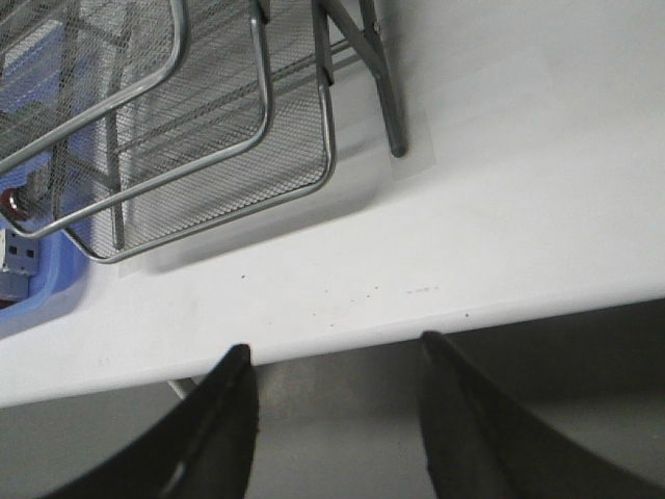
- the rack at column 130, row 78 lateral side vs the fingertips: Left
- Up or down in image to aim the jaws at the rack at column 130, row 78: Up
- the rack at column 130, row 78 along-axis offset from the jaw tips: 0.151 m
